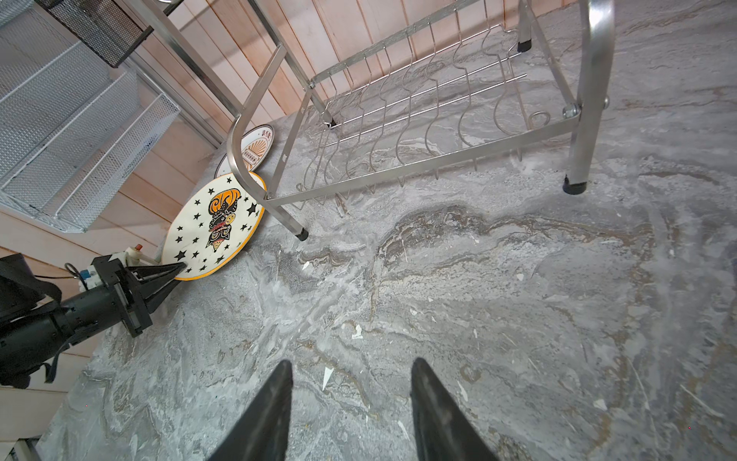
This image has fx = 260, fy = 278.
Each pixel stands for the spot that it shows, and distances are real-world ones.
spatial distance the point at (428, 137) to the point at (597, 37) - 8 inches
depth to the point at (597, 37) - 6 inches
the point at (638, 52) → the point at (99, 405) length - 33 inches
